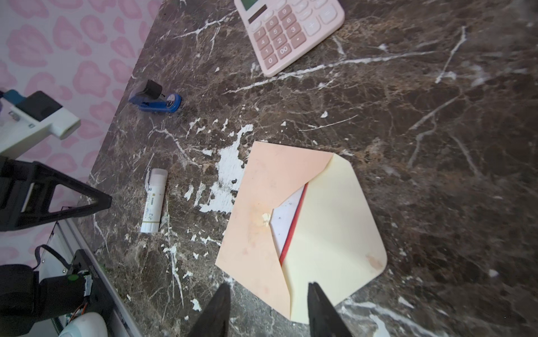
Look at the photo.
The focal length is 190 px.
If the envelope @ 335,252 stays put and the white plastic glue stick @ 157,178 is nudged sideways toward it, is the white plastic glue stick @ 157,178 nudged left or right?
right
From the camera, which is not to the right of the other, the calculator @ 288,26 or the white plastic glue stick @ 157,178?
the white plastic glue stick
Applying a synthetic depth-of-field filter focused right near the lens, which would lose more detail, the envelope @ 335,252 or the white plastic glue stick @ 157,178?
the white plastic glue stick
Which wording, closer to or farther from, turns 'the envelope @ 335,252 is ___ the lens than the white plastic glue stick @ 157,178' into an incorrect statement?
farther from
